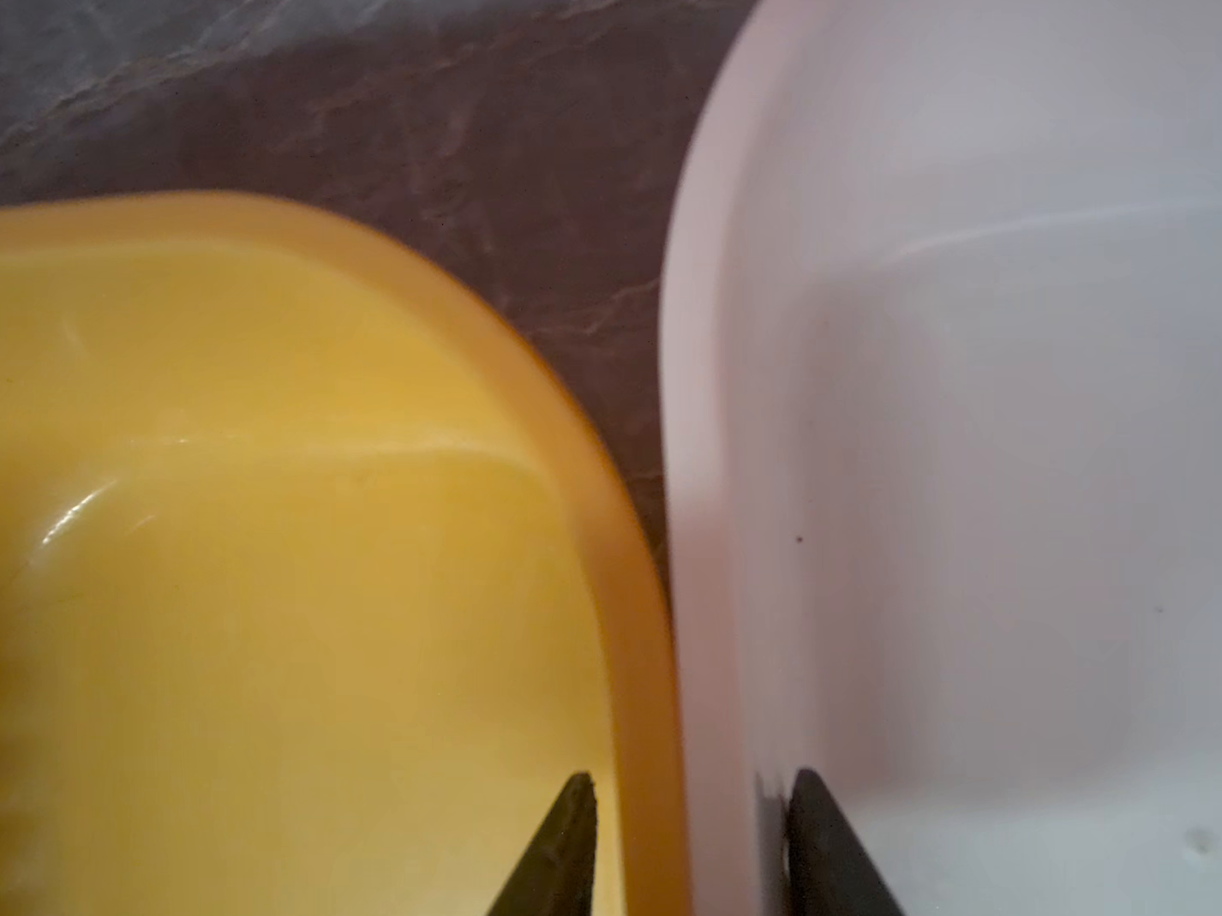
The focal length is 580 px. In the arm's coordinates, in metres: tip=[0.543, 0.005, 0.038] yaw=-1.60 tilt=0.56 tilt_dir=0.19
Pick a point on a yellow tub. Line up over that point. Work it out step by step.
Yellow tub: at (266, 605)
Where the gripper would land: (675, 810)
Offset right in the image ≈ -0.087 m
Offset up in the image ≈ 0.028 m
Image right, in the arm's axes = (cos(yaw), sin(yaw)) = (cos(-1.60), sin(-1.60)) = (-0.029, -1.000)
Image up, in the arm's axes = (-sin(yaw), cos(yaw)) = (1.000, -0.029)
Move = offset right × image right + offset up × image up = -0.087 × (-0.029, -1.000) + 0.028 × (1.000, -0.029) = (0.031, 0.086) m
Goal = tip + move = (0.543, 0.005) + (0.031, 0.086) = (0.574, 0.091) m
Length of the move = √(0.031² + 0.086²) = 0.091 m
Lined up before the move (within 0.02 m)? 0.091 ≥ 0.02, so no
